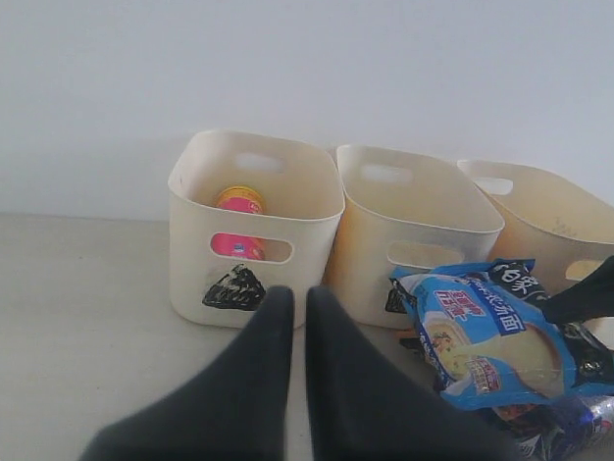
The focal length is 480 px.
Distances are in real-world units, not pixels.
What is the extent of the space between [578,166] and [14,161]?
0.796 m

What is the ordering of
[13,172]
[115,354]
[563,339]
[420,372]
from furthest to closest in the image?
[13,172] > [420,372] > [115,354] > [563,339]

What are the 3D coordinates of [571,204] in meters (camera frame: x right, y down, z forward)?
(0.368, -0.037, 0.678)

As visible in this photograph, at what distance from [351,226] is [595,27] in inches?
17.32

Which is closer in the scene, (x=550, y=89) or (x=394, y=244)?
(x=394, y=244)

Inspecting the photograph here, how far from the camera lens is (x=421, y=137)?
0.684 metres

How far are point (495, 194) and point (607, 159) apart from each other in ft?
0.594

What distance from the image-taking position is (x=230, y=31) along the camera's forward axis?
1.852 ft

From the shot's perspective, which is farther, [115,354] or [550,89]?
[550,89]

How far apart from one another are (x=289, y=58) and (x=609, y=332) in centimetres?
53.0

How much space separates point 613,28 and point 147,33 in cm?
59.5

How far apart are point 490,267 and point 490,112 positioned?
26.9cm

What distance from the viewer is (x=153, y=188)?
0.652 m

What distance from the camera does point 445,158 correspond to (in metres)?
0.707

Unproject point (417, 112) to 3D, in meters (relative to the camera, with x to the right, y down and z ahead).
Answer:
(0.152, -0.163, 0.659)

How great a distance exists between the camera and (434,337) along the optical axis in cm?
42.4

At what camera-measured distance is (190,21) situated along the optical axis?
1.811 feet

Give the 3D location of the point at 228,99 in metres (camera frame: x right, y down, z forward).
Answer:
(-0.101, -0.167, 0.609)

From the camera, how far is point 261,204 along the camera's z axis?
0.660 meters

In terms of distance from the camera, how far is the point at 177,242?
1.524ft

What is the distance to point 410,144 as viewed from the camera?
0.687 m

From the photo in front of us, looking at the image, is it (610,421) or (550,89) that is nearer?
(610,421)

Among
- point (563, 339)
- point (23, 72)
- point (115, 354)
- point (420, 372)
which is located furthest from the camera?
point (23, 72)
